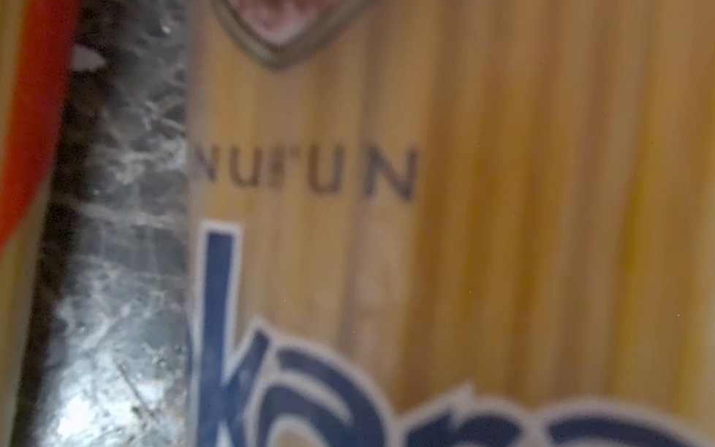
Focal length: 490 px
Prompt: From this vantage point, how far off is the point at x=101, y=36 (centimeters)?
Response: 8.7 cm

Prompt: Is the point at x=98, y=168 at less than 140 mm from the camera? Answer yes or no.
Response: yes

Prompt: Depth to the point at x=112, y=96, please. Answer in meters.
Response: 0.088 m

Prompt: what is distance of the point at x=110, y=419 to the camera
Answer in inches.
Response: 3.7 in

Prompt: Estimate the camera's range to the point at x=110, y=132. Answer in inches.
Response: 3.5 in

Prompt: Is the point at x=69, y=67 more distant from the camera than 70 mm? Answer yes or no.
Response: yes

